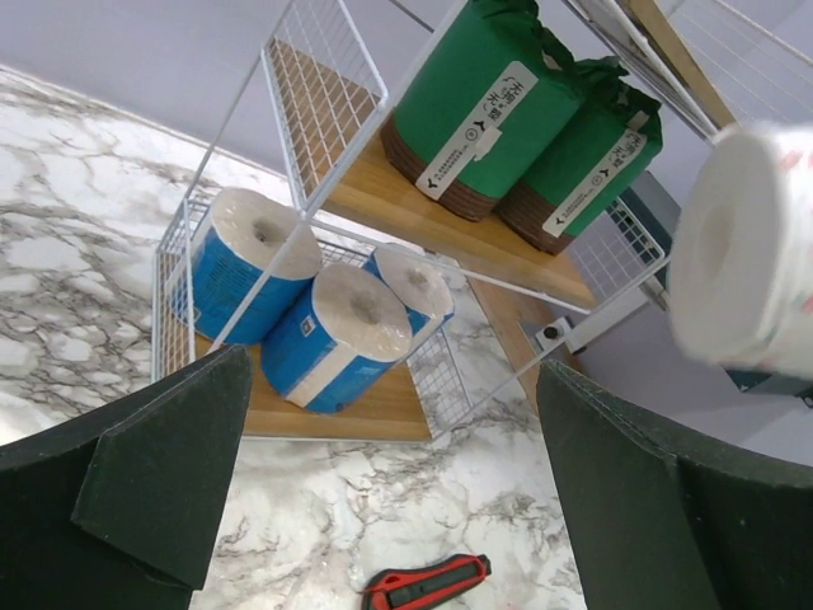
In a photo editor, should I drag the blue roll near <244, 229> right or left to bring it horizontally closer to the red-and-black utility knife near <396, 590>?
Right
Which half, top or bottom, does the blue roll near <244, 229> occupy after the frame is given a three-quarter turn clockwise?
Bottom
